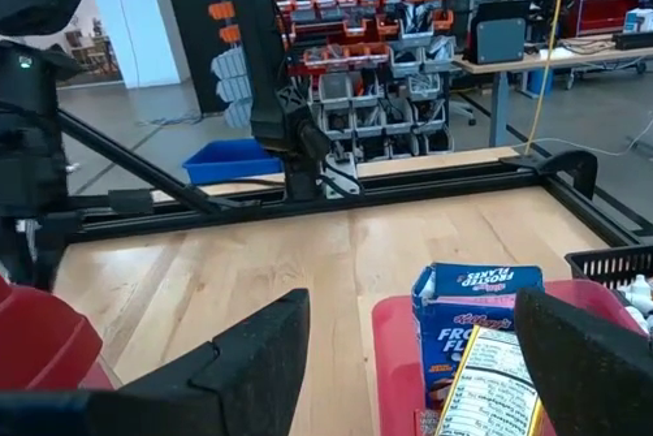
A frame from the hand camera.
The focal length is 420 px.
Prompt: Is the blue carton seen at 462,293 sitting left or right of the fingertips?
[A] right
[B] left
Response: A

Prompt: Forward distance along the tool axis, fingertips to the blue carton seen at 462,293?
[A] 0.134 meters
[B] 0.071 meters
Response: A

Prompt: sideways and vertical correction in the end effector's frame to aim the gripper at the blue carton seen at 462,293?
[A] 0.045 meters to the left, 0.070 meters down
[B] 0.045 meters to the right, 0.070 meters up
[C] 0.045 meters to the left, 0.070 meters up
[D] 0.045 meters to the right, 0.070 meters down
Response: D

